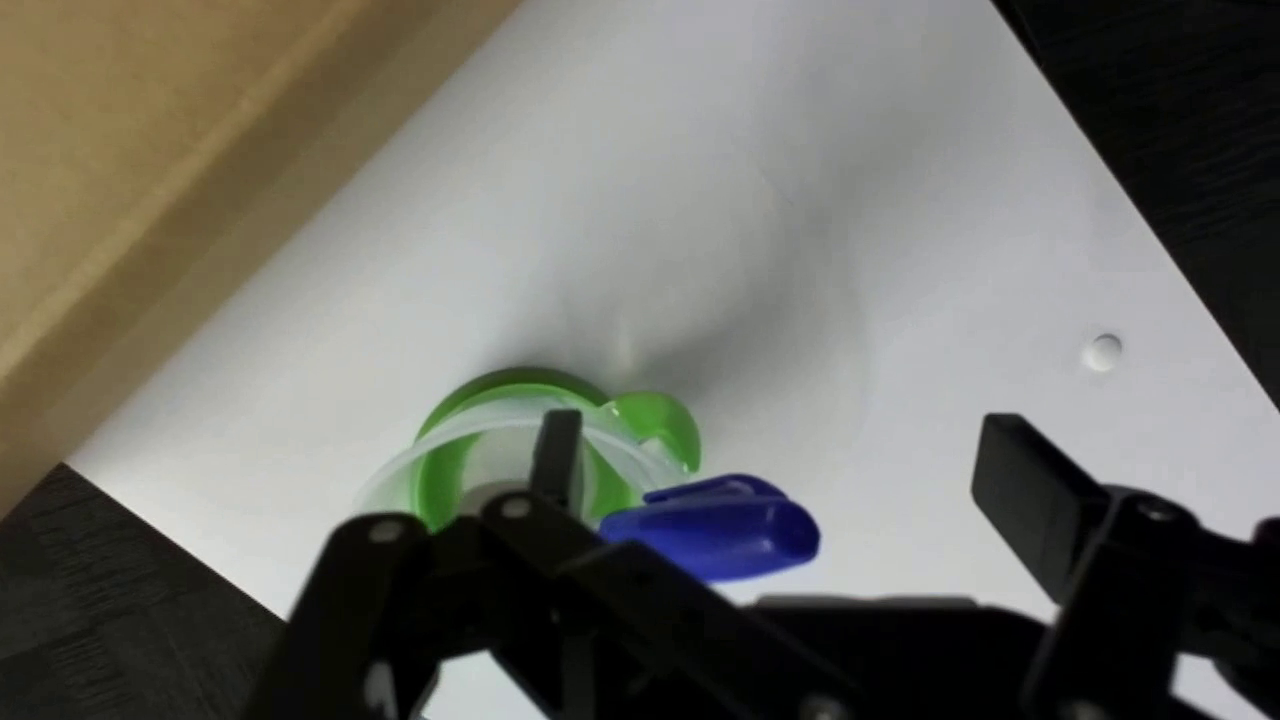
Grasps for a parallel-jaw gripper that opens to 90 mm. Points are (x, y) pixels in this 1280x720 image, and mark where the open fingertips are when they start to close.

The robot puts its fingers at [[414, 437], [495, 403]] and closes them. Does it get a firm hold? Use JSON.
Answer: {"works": false, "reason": "too_narrow"}

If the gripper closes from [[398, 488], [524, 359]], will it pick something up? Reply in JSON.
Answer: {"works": false, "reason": "slips"}

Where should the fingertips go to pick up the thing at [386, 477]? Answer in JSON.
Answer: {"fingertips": [[432, 383], [477, 455]]}

